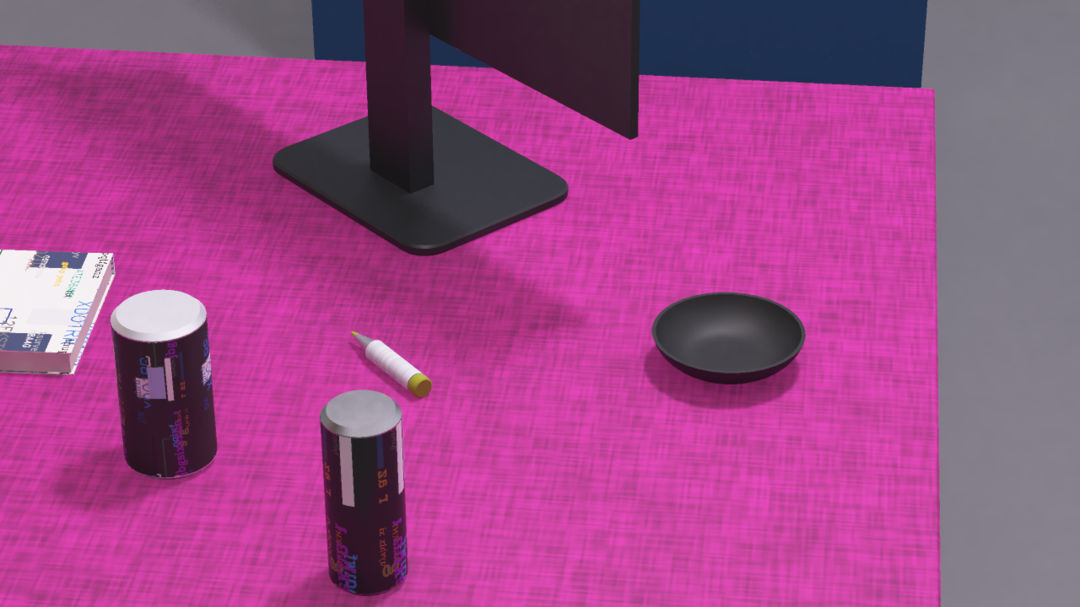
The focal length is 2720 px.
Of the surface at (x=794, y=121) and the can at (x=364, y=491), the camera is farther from the surface at (x=794, y=121).
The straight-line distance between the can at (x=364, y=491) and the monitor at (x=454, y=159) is 0.6 m.
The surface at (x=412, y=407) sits 2.0 m from the camera.
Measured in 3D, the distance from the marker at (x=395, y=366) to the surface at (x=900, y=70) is 1.8 m.
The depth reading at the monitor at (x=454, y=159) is 2.3 m.
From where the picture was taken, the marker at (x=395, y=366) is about 2.0 m away.
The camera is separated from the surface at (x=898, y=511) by 1.9 m.
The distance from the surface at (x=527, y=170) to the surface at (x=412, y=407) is 0.4 m.
